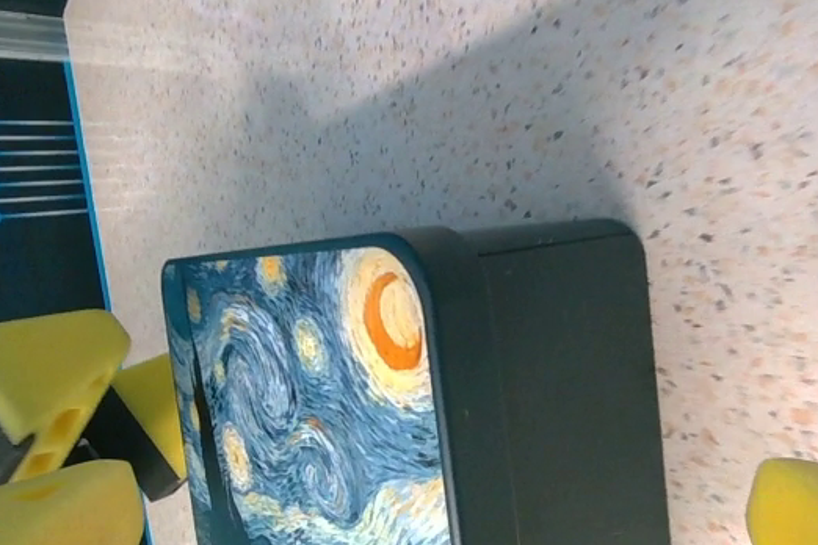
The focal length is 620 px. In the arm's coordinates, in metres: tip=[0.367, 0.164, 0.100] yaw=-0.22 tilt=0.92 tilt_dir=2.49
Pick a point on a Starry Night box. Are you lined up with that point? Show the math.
Starry Night box: pixel (422, 425)
Going straight down, the gripper lands at: (721, 372)
Gap right in the picture ≈ -0.021 m
Gap up in the picture ≈ 0.001 m
Picture right, in the arm's axes = (cos(yaw), sin(yaw)) = (cos(-0.22), sin(-0.22)) = (0.976, -0.218)
Picture up, in the arm's axes = (-sin(yaw), cos(yaw)) = (0.218, 0.976)
Move = gap right × picture right + gap up × picture up = -0.021 × (0.976, -0.218) + 0.001 × (0.218, 0.976) = (-0.020, 0.006) m
Target = tip + move = (0.367, 0.164) + (-0.020, 0.006) = (0.347, 0.170) m
Length of the move = √((-0.020)² + 0.006²) = 0.021 m
Lined up (within 0.02 m)? 0.021 ≥ 0.02, so no
